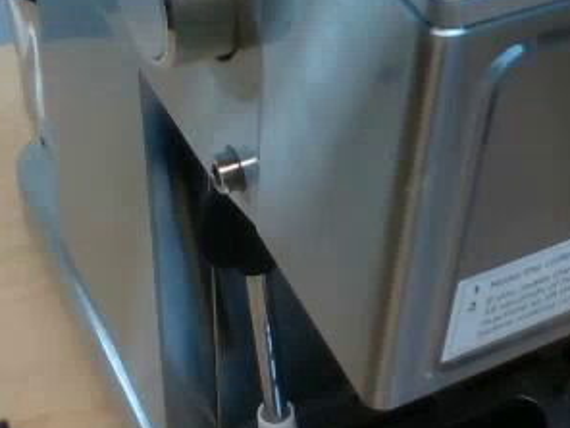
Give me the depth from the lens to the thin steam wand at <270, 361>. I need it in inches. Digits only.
14.3
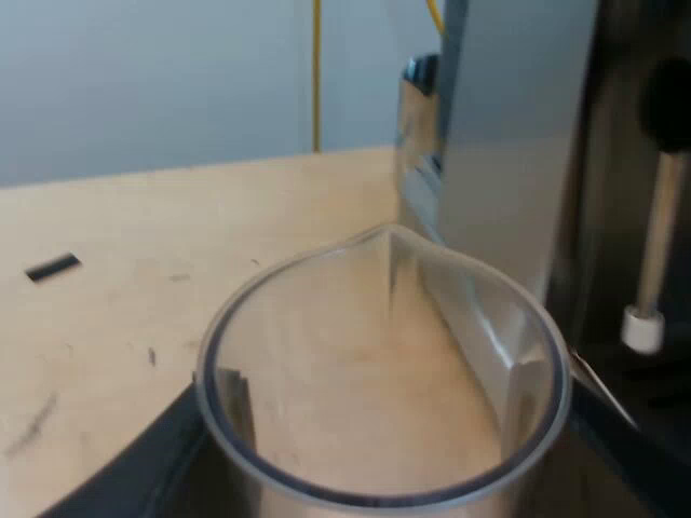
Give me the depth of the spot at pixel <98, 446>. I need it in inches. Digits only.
12.7
